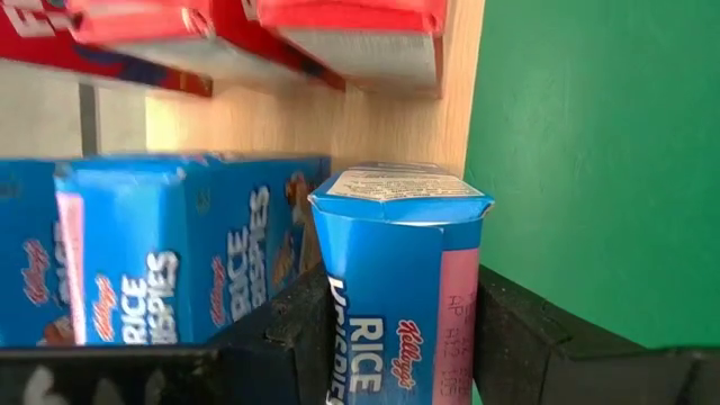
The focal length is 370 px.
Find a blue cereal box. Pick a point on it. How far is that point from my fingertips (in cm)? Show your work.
Where the fingertips would meet: pixel (396, 269), depth ≈ 11.0 cm
Blue cereal box: pixel (398, 213), depth ≈ 8.0 cm
Ahead = object depth - fingertip depth = 8.0 - 11.0 = -3.0 cm
Right of the fingertips ≈ -0.2 cm
Down from the fingertips ≈ -1.7 cm
Total distance = √(ahead² + right² + down²) = √((-3.0)² + (-0.2)² + (-1.7)²) = 3.5 cm
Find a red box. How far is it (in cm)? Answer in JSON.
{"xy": [374, 38], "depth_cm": 8.5}
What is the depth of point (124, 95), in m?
1.327
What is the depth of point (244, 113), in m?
0.213
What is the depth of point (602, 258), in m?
0.319
